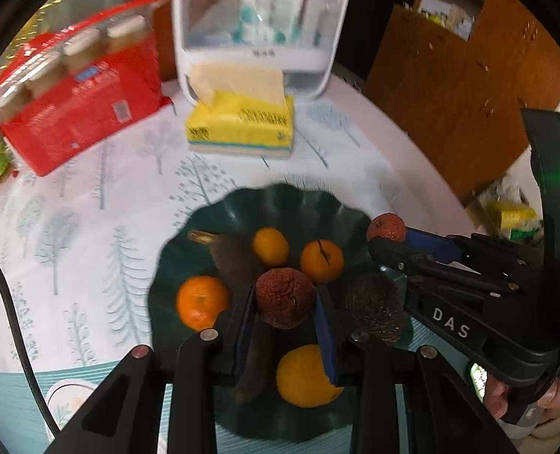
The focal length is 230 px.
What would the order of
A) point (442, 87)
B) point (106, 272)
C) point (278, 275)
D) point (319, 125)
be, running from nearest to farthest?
point (278, 275)
point (106, 272)
point (319, 125)
point (442, 87)

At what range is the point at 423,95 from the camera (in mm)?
1247

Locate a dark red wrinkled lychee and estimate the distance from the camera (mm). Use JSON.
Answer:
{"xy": [285, 303], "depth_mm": 100}

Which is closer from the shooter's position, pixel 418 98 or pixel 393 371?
pixel 393 371

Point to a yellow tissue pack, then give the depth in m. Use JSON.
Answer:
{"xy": [240, 126], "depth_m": 0.248}

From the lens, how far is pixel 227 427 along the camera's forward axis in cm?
11.9

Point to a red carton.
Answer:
(79, 107)

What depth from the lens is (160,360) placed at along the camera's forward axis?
0.067 meters

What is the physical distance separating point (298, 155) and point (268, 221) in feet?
0.389

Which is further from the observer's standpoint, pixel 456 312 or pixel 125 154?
pixel 125 154

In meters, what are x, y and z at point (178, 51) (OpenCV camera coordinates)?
(-0.141, -0.245, 0.229)

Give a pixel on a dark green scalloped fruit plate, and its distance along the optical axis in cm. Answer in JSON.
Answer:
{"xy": [282, 205], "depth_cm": 23.2}

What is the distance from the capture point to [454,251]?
12.7 cm

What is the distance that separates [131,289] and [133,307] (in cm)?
1.9

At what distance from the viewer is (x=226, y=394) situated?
0.143 m

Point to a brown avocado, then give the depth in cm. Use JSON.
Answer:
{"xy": [376, 306], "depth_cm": 15.2}

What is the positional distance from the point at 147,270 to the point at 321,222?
18.2 cm

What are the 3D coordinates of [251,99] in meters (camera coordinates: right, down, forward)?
(-0.035, -0.155, 0.250)

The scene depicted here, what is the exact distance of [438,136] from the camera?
1288 mm

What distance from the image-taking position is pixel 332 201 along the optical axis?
23.4cm

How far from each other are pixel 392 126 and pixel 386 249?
0.361 m

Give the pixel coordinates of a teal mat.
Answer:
(3,396)

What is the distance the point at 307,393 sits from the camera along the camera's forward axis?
125 mm
